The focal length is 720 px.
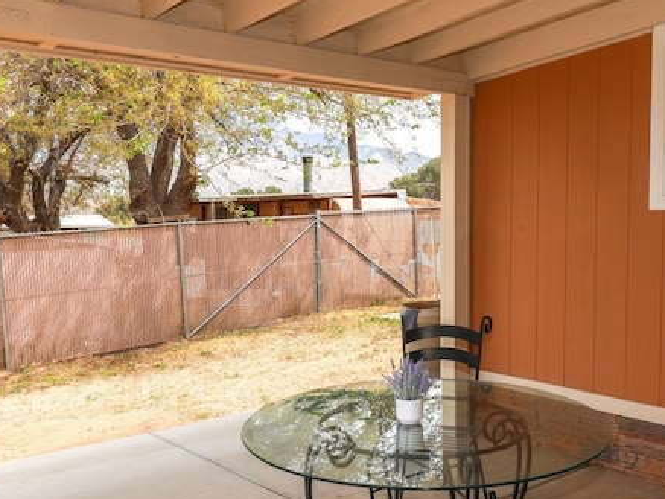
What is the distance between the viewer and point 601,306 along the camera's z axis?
3745 mm

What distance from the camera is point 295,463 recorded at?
7.11 ft

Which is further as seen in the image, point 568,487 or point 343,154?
point 343,154

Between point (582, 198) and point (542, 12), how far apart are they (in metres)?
0.98

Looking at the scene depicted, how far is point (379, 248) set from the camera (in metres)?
9.34

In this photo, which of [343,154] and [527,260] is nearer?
[527,260]

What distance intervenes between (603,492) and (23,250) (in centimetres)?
551

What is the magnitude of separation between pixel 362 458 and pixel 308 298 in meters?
6.57

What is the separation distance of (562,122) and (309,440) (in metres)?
2.43

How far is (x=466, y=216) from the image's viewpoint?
447cm

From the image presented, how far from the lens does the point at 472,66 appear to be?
4.35 m

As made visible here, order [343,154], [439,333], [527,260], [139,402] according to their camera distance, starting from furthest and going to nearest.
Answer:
1. [343,154]
2. [139,402]
3. [527,260]
4. [439,333]

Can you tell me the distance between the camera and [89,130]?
810cm

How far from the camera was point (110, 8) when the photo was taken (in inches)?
126

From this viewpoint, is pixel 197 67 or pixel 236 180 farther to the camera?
pixel 236 180

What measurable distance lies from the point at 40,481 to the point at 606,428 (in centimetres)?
296

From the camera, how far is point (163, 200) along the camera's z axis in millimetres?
9333

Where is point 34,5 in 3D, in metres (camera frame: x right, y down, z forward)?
(-1.17, -0.96, 3.01)

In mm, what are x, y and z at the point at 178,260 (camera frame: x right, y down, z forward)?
(-1599, 124, 7751)

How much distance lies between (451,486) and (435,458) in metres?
0.23

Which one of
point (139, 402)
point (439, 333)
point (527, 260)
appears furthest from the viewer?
point (139, 402)

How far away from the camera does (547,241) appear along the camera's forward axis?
13.2 ft

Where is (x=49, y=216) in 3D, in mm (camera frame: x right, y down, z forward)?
(-3501, -400, 9359)
